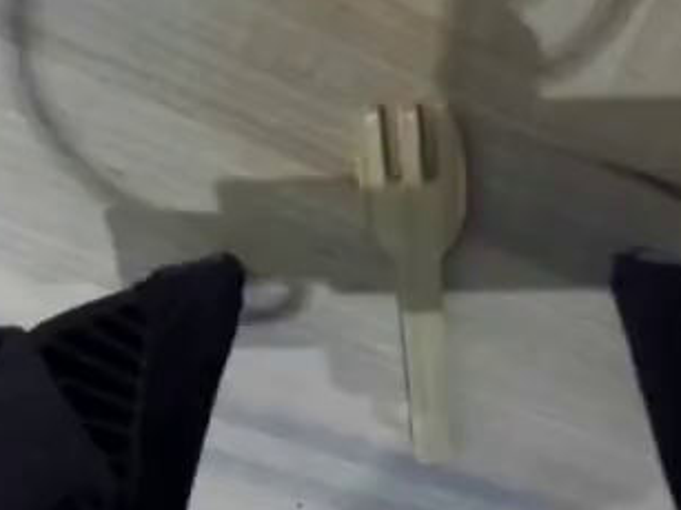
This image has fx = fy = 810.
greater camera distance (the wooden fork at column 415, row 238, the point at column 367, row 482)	the point at column 367, row 482
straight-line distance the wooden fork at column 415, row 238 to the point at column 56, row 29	92 millimeters
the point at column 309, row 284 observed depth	213 millimeters
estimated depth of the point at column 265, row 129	188 millimeters
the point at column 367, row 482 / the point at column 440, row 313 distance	73 millimeters
